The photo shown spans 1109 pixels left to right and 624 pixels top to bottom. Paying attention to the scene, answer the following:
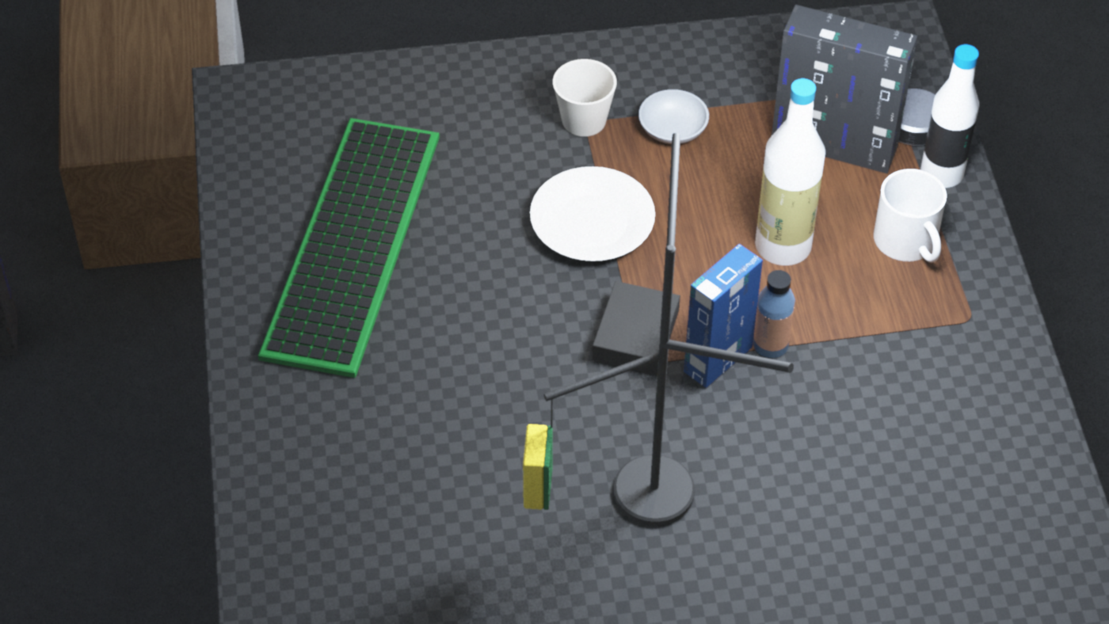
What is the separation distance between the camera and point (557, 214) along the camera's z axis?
9.993 feet

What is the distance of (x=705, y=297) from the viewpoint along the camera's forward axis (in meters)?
2.74

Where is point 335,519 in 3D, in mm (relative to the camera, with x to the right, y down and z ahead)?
(-269, 255, 2743)

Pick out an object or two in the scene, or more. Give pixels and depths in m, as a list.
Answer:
- box [632, 326]: 2.889 m

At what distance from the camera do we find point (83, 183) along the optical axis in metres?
3.97

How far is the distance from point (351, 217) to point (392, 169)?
105 mm

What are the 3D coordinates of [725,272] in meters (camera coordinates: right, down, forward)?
(0.212, -0.049, 2.758)

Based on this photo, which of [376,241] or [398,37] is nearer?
[376,241]

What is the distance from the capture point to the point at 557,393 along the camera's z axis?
8.214ft

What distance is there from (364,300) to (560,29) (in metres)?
1.73

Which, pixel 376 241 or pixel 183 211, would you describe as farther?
pixel 183 211

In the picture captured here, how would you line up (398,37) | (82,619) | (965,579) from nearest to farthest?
(965,579)
(82,619)
(398,37)

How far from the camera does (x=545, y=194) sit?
3053 mm

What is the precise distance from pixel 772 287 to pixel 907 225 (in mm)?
254

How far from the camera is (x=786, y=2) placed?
460.7 cm

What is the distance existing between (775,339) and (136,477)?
143.6cm

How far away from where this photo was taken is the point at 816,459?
2801 millimetres

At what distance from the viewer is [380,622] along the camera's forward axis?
8.702ft
